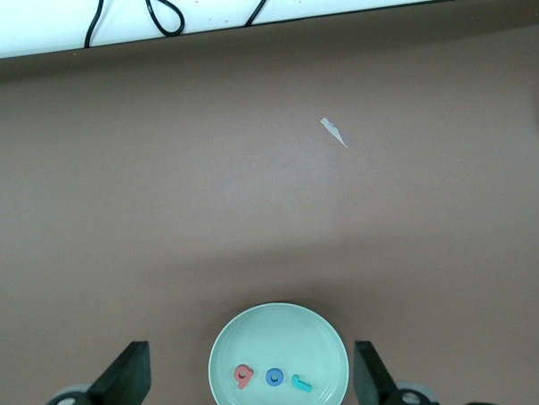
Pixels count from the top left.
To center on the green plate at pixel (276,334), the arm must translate right.
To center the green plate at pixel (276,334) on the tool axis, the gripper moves 0.013 metres to the right and 0.138 metres down.
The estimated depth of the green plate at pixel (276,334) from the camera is 0.505 metres.
